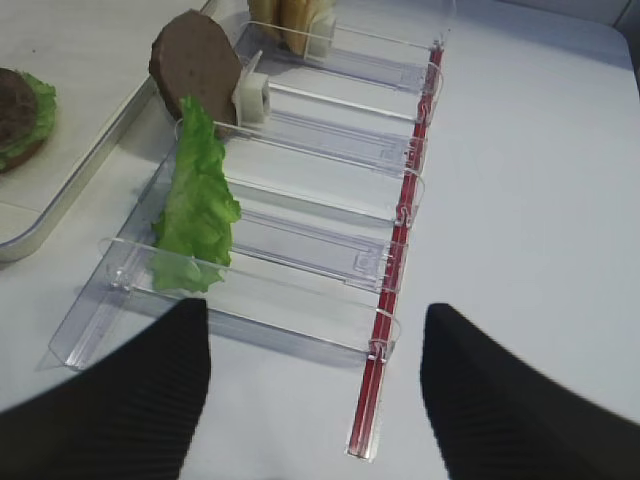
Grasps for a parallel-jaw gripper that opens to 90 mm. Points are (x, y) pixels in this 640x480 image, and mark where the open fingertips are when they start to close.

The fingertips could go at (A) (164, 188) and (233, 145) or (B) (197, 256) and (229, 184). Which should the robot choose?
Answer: A

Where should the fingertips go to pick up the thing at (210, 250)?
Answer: [[155, 190], [246, 148]]

